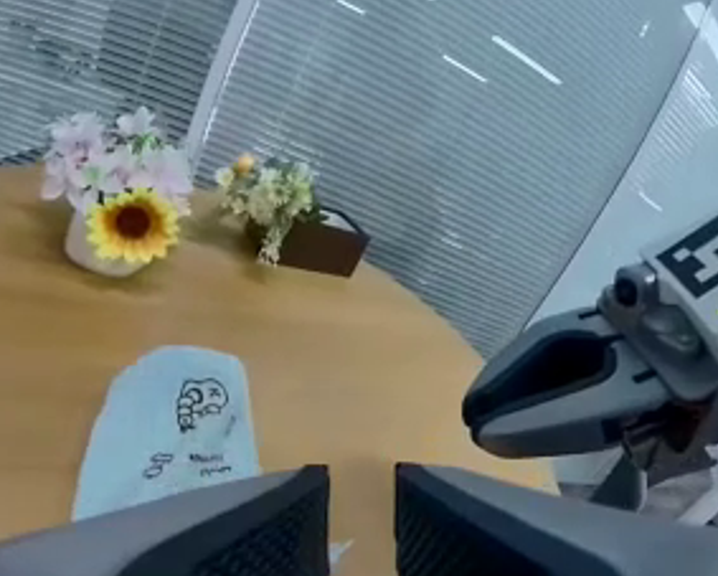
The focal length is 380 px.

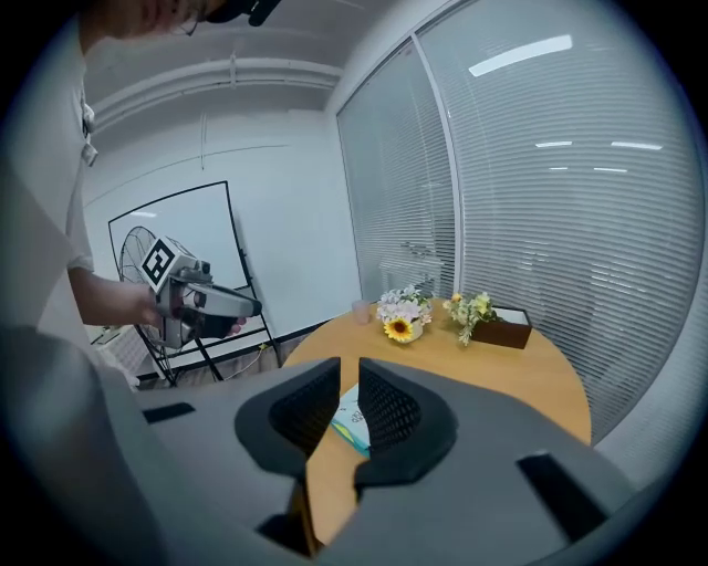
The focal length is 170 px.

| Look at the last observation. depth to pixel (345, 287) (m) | 2.046 |
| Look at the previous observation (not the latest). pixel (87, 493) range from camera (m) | 0.198 |
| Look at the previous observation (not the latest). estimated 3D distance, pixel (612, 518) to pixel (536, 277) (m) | 1.188 |
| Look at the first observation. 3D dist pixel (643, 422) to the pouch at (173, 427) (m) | 0.301 |
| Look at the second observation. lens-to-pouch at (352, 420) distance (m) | 0.311 |
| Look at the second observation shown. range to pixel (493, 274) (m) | 0.672 |
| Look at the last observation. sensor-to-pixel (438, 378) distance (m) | 0.075 |
